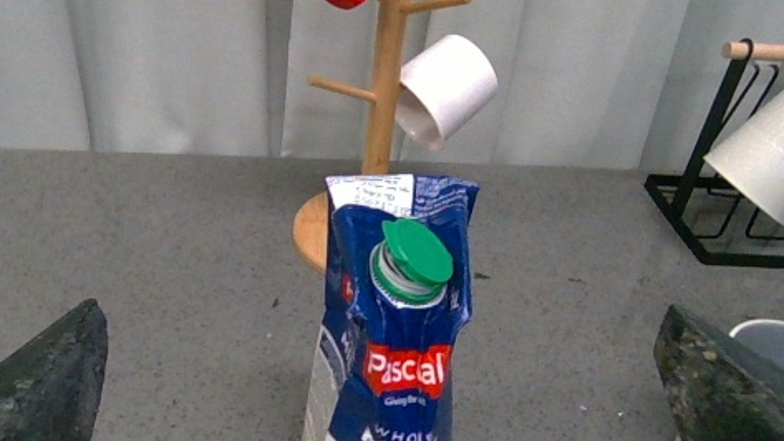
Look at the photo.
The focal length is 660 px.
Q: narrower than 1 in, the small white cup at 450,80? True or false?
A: False
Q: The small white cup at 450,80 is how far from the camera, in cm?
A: 51
